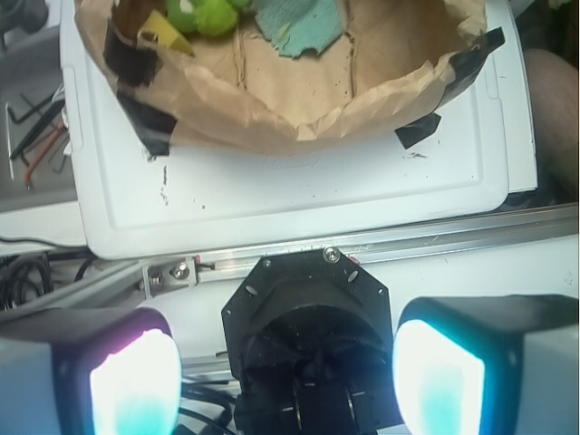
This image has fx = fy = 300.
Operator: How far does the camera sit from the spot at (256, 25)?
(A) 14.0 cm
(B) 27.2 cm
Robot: (B) 27.2 cm
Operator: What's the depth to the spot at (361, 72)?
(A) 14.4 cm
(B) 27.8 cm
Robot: (B) 27.8 cm
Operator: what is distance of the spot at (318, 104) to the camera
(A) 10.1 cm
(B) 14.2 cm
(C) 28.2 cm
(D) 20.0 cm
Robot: (C) 28.2 cm
